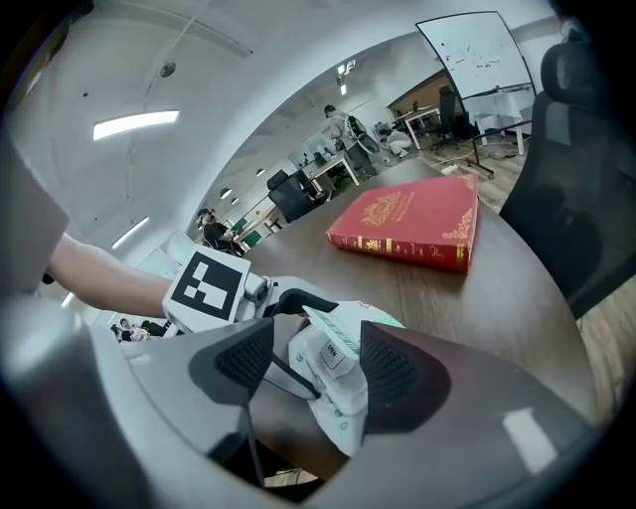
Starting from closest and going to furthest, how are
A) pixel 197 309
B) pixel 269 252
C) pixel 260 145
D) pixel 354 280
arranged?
1. pixel 197 309
2. pixel 354 280
3. pixel 269 252
4. pixel 260 145

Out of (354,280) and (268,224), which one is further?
(268,224)

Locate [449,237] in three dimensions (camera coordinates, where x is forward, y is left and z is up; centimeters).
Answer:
(14.2, -15.5, 1.4)

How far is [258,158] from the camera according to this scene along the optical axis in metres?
4.288

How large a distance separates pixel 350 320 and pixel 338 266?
0.504 feet

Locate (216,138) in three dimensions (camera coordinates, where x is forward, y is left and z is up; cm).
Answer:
(243.4, 217.0, 237.7)

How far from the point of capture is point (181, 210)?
367.7 cm

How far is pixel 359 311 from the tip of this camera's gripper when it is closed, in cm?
9.5

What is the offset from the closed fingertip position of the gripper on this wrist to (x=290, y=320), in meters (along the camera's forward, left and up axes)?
(0.175, 0.046, -0.090)

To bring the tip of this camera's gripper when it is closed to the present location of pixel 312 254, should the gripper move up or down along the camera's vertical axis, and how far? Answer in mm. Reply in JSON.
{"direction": "up", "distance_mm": 39}

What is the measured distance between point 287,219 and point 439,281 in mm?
2229

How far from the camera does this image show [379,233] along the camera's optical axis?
23.9 cm

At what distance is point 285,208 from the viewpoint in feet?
7.178

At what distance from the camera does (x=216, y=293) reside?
118mm

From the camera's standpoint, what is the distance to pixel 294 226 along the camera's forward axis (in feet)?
2.577

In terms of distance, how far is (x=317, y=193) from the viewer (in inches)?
100.71

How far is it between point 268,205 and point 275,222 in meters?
1.379

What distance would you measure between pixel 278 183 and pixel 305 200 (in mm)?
476

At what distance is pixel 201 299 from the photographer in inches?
4.17

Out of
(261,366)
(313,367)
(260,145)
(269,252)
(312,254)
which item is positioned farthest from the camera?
(260,145)

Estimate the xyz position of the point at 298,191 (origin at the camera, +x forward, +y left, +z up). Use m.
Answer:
(2.044, 0.262, 0.820)

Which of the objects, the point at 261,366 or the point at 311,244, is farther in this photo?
the point at 311,244

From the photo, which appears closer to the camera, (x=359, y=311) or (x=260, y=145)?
(x=359, y=311)

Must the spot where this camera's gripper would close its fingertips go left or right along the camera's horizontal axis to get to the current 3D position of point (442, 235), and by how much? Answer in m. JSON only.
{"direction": "right", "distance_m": 0.159}

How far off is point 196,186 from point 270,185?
2841 mm

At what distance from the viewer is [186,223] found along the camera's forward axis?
13.169 ft

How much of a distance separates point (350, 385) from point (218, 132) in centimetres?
402.5
